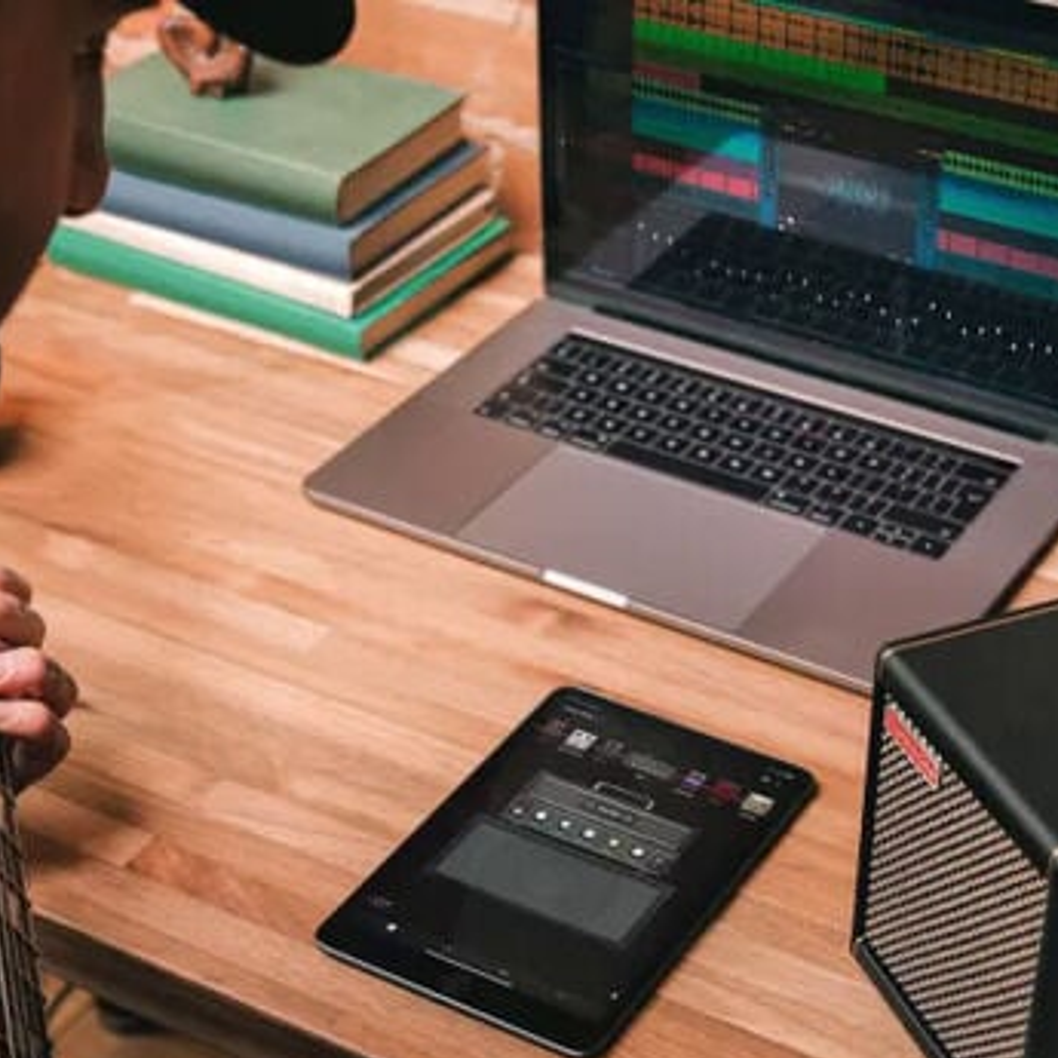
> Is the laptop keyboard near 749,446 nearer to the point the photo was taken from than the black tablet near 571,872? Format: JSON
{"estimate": false}
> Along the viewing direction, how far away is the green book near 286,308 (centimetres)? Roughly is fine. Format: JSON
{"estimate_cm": 197}
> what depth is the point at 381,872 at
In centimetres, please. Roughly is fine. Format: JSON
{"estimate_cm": 161}
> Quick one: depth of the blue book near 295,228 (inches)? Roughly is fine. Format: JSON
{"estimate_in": 77}
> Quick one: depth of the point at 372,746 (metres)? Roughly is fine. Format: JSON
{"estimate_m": 1.68}
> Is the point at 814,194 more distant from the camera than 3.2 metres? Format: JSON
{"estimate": false}
